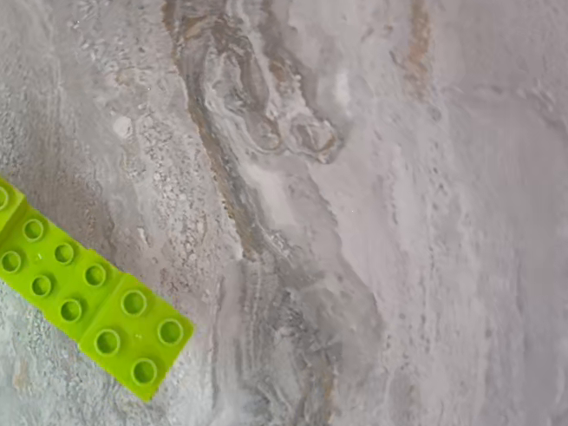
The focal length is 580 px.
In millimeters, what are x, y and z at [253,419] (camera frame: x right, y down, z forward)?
(-16, 93, 295)

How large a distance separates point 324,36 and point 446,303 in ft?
0.462

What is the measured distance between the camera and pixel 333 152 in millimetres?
327

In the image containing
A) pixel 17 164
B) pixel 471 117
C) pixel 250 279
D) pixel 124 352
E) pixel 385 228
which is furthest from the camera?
pixel 471 117

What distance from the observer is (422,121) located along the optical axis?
34.5 centimetres

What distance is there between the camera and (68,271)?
0.217 metres

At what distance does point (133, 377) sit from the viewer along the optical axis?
0.201 m

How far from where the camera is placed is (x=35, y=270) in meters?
0.217

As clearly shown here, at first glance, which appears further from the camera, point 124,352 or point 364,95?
point 364,95

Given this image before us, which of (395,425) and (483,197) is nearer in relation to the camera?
(395,425)

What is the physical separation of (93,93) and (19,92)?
3.8 cm

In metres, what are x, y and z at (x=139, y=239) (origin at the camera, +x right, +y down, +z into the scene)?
(-0.071, 0.012, 0.287)

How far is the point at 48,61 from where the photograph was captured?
0.282m

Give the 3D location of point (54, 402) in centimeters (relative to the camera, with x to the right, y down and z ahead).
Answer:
(-10.8, 8.5, 26.3)

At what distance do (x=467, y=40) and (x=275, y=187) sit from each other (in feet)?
0.421

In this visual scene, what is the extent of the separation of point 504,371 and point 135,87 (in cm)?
22.5

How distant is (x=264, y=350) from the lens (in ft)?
0.989

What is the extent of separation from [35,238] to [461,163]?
0.226 meters

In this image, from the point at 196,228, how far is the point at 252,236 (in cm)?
2.9

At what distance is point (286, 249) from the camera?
0.312 meters

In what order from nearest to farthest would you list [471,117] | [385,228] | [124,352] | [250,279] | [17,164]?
1. [124,352]
2. [17,164]
3. [250,279]
4. [385,228]
5. [471,117]

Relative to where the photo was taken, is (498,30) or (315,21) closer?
(315,21)

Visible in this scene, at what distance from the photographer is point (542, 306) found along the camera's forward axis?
35.2 centimetres
